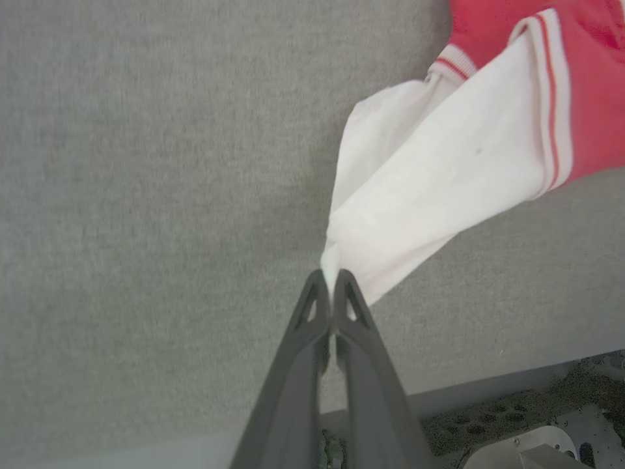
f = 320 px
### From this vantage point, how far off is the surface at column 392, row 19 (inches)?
roughly 7.8 in

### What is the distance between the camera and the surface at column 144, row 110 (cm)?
roughly 19.1 cm

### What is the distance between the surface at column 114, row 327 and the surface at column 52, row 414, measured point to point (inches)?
roughly 2.4 in

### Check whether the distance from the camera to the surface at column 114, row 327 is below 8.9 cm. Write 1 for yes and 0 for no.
0

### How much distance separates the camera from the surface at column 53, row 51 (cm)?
roughly 19.6 cm

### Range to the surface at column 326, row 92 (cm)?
roughly 19.2 cm

